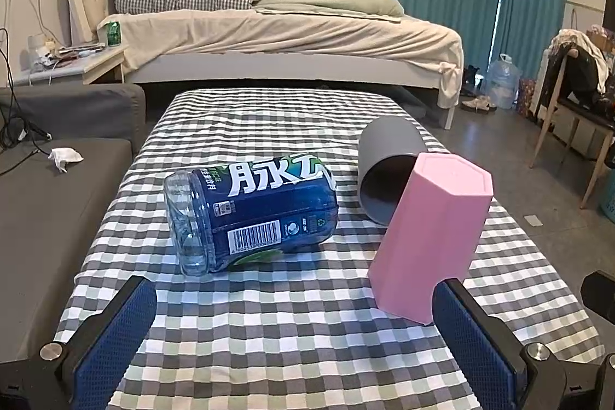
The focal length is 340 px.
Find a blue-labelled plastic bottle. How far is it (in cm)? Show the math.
Pixel: (251, 211)
Endpoints: (170, 226), (337, 201)
Size in the image = √((337 - 170)² + (226 - 201)²) = 169 px
True size ≈ 11.0 cm
Distance from the camera = focal length · true size / size in the image = 340 · 11.0 / 169 = 22.1 cm
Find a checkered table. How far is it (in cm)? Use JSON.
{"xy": [284, 357], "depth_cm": 17.4}
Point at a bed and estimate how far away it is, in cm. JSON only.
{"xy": [284, 39], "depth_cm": 154.0}
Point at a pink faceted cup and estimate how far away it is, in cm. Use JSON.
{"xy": [429, 237], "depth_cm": 17.2}
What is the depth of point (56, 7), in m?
1.172
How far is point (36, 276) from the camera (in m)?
0.437
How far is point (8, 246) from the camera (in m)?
0.469
